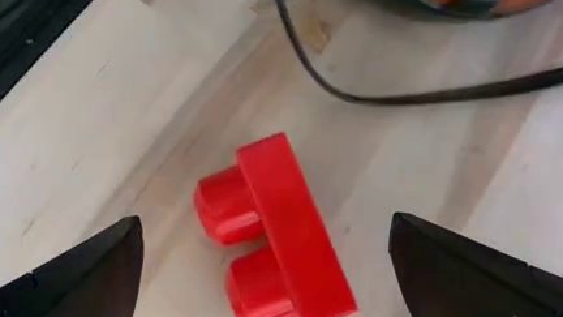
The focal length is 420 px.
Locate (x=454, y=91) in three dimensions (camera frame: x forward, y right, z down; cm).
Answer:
(19.4, 7.5, -2.9)

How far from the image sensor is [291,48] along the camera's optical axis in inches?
7.46

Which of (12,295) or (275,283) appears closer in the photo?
(12,295)

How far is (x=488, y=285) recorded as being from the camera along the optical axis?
0.075m

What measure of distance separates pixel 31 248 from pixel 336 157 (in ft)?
0.425

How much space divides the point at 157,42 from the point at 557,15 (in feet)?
0.604

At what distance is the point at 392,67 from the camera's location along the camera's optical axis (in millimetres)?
193

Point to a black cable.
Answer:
[408, 99]

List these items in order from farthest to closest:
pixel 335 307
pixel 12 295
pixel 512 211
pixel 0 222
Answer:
pixel 512 211, pixel 0 222, pixel 335 307, pixel 12 295

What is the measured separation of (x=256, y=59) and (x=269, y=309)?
0.105 m

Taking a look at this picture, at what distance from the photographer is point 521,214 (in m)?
0.185

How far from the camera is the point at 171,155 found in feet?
0.567

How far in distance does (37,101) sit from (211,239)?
0.312ft

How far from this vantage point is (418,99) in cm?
19.1

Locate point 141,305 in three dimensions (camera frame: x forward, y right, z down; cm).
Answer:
(15.8, -5.4, 5.7)

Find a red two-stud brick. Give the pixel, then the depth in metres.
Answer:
[278, 235], 0.138 metres

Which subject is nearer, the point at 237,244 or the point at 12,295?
the point at 12,295

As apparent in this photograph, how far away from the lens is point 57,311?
60 millimetres

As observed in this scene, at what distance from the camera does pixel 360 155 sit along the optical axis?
18.3 centimetres
